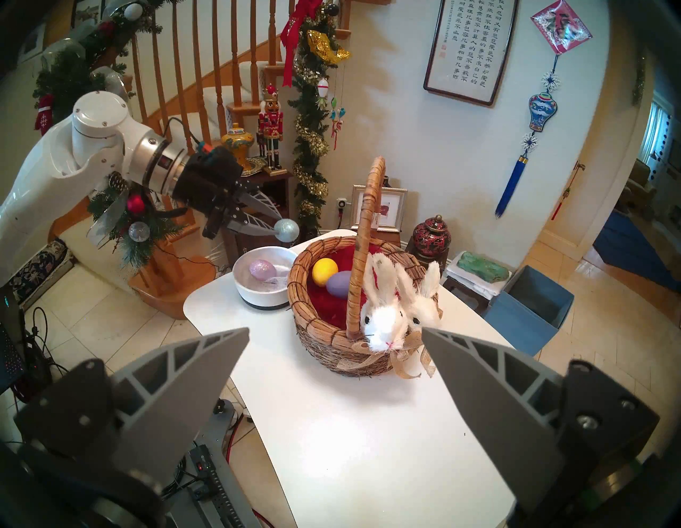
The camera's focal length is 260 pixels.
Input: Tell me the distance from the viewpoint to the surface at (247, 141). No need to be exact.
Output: 114cm
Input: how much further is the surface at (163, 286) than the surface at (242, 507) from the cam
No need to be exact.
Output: 56cm
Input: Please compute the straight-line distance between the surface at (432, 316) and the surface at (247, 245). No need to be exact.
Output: 115cm
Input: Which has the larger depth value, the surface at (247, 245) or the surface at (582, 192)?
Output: The surface at (582, 192)
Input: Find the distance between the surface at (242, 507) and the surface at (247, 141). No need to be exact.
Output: 142cm
